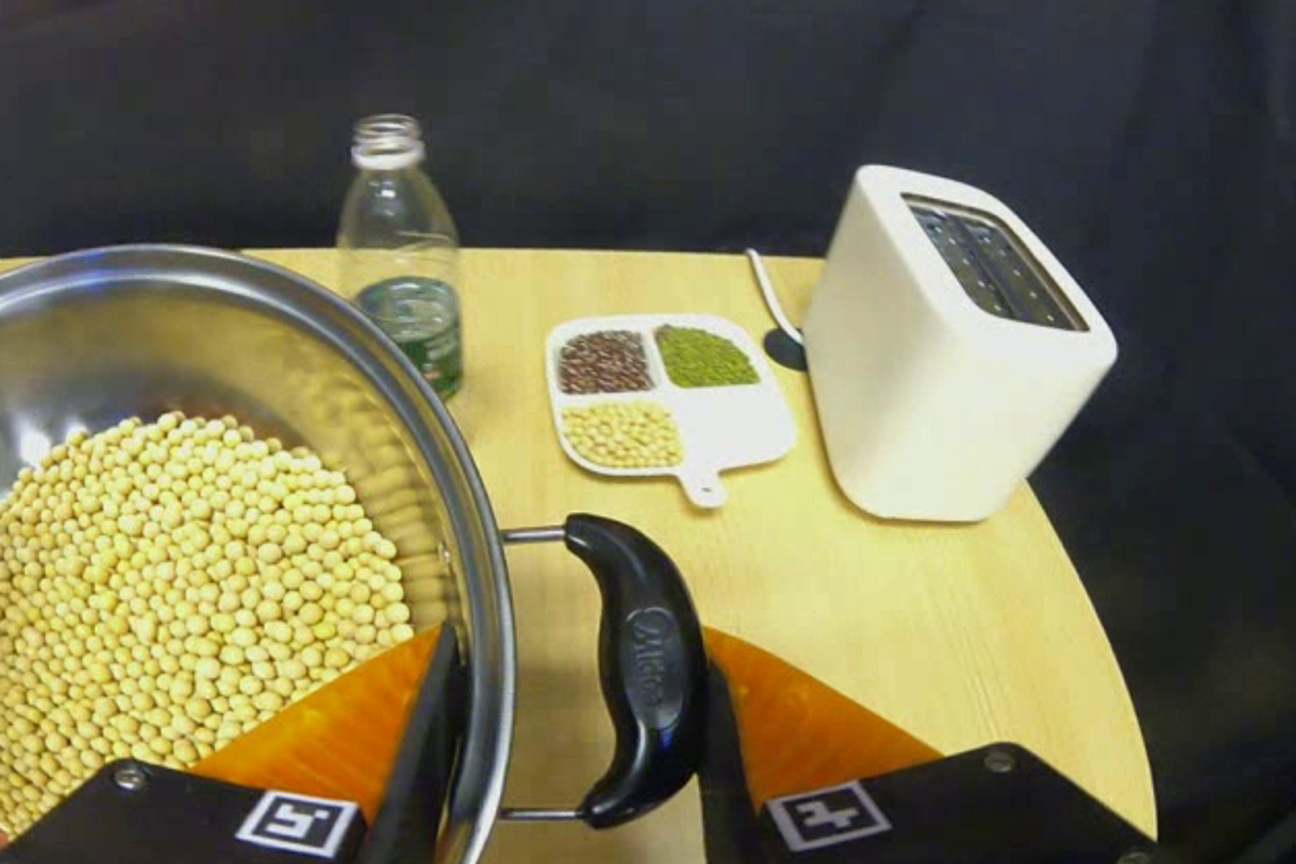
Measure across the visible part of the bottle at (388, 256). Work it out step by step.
True size ≈ 5.7 cm
Endpoints: (340, 259), (456, 254)
Size in pixels = √((456 − 340)² + (259 − 254)²) = 116 px
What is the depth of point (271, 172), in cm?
63.4
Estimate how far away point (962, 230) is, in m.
0.37
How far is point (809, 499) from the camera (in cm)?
36.8
